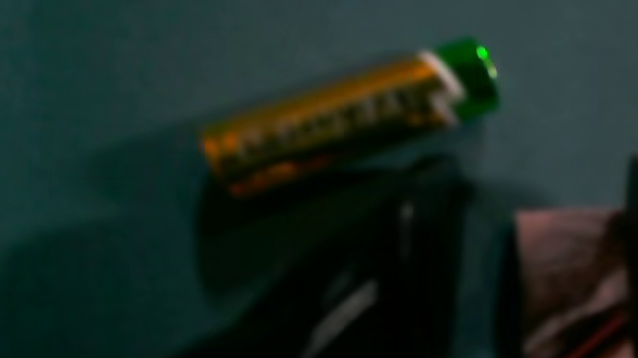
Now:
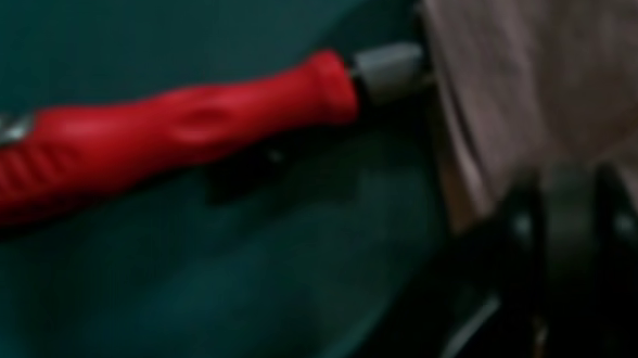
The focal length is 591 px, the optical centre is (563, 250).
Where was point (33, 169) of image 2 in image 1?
out of view
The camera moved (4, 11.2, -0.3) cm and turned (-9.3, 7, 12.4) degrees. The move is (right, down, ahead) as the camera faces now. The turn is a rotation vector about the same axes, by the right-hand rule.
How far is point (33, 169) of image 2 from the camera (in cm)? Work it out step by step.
Match in image 1: out of view, so can't triangulate
Estimated depth ≈ 11.3 cm
